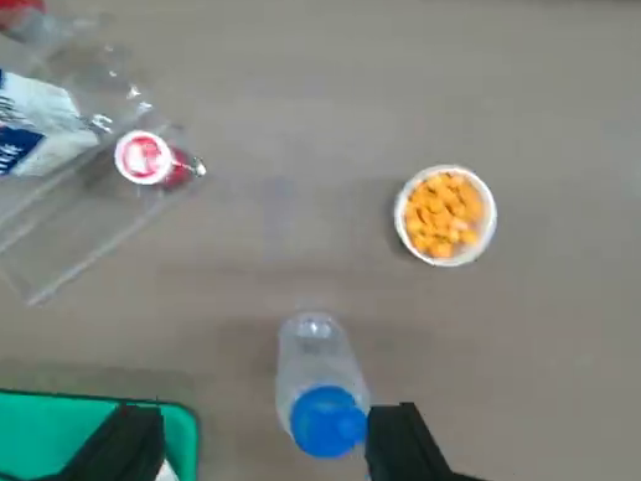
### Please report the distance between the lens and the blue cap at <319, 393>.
407 millimeters

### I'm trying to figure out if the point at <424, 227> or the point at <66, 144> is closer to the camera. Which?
The point at <66, 144>

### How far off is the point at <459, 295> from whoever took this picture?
656 millimeters

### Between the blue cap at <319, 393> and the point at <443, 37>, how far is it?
469 millimeters

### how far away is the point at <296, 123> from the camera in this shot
619 millimeters

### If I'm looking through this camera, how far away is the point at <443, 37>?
622 millimeters

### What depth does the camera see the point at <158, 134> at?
607 millimeters

